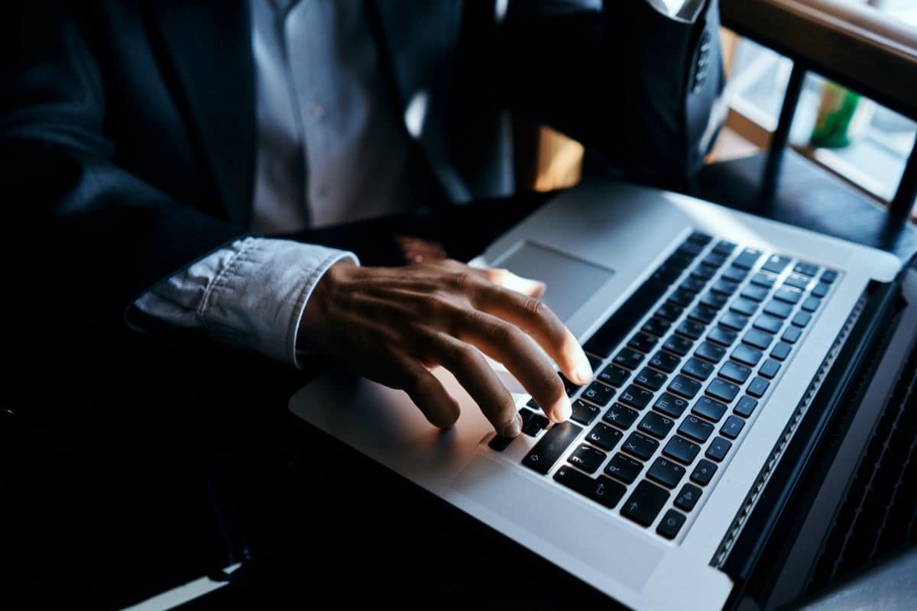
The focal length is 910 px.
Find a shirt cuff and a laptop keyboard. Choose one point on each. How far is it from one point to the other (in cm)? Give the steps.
Shirt cuff: pixel (247, 294), depth ≈ 59.3 cm
Laptop keyboard: pixel (677, 380), depth ≈ 53.3 cm
Difference across the image ≈ 27.2 cm
Depth difference = 59.3 - 53.3 = 6.0 cm
Straight-line distance = √(difference across the image² + depth difference²) = √(27.2² + 6.0²) = 27.9 cm
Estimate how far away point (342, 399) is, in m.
0.545
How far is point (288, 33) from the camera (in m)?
0.838
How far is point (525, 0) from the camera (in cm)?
86.2
